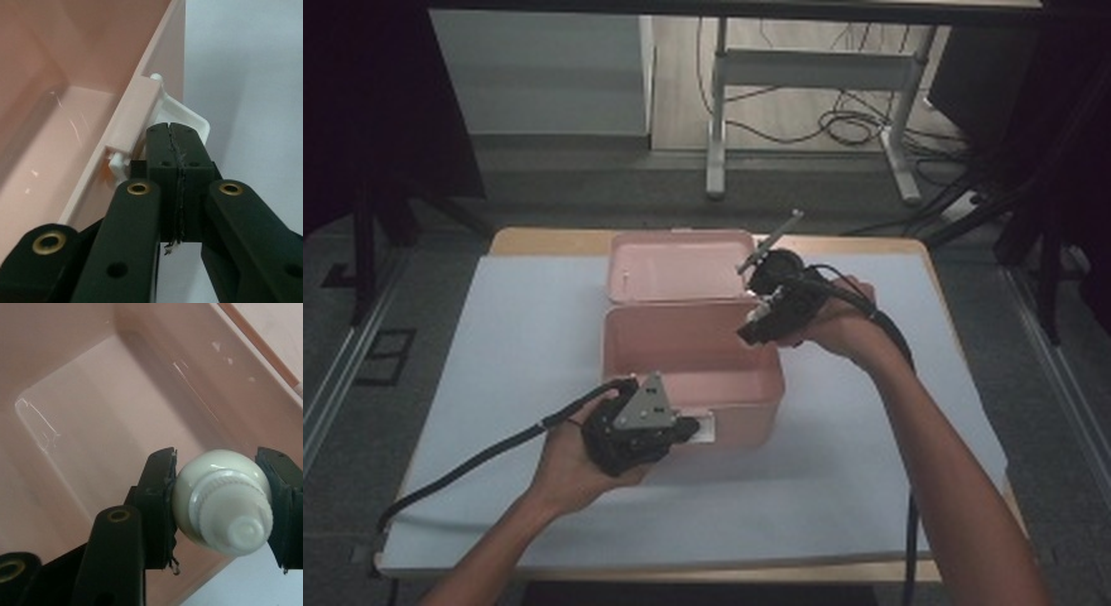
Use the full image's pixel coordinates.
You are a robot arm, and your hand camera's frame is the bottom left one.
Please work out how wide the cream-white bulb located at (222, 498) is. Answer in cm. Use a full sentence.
In reality, the cream-white bulb located at (222, 498) is 2.8 cm wide.
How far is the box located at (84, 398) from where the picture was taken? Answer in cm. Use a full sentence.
The box located at (84, 398) has a depth from the camera of 26.1 cm.
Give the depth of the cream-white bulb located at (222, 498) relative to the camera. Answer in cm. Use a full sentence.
By my estimate, the cream-white bulb located at (222, 498) is 7.3 cm from the camera.
